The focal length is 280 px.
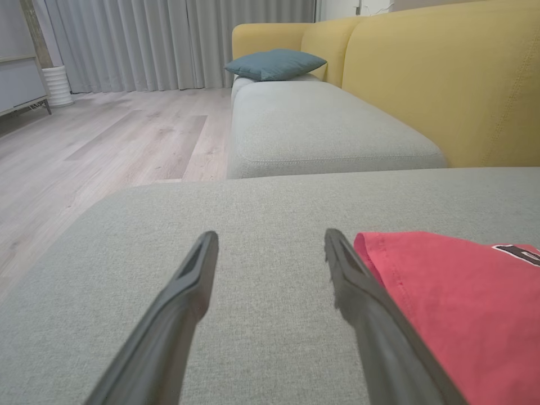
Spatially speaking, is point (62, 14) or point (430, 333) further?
point (62, 14)

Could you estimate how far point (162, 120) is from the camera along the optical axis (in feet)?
7.414

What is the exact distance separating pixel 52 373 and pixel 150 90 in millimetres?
3859

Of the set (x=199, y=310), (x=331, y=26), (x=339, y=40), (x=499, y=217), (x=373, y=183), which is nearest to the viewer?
(x=199, y=310)

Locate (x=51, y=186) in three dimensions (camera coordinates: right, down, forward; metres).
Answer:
(-1.032, -0.076, 1.274)

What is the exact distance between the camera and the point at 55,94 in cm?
268.2

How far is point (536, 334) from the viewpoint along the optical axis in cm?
18.2

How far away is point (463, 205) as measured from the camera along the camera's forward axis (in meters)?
0.377

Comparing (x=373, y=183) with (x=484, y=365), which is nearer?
(x=484, y=365)

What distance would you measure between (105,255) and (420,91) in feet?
3.130

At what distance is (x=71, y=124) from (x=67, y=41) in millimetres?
1733

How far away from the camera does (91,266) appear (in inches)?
12.07

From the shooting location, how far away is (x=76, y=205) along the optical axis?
1.132m

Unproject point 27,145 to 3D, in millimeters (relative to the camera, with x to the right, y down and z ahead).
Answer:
(-1597, -374, 1768)

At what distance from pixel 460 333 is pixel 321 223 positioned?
18.9cm

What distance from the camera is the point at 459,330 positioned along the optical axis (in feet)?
0.611

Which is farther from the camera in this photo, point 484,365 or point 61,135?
point 61,135

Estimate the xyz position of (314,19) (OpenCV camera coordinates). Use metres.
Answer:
(0.519, -2.147, 3.276)

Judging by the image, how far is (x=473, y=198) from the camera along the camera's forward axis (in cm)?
39.1

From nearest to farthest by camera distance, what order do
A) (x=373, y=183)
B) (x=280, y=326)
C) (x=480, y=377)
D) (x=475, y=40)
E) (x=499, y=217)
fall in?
(x=480, y=377) < (x=280, y=326) < (x=499, y=217) < (x=373, y=183) < (x=475, y=40)

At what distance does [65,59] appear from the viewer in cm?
325.6

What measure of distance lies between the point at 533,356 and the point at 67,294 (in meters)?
0.402

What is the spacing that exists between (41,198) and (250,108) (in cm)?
100.4
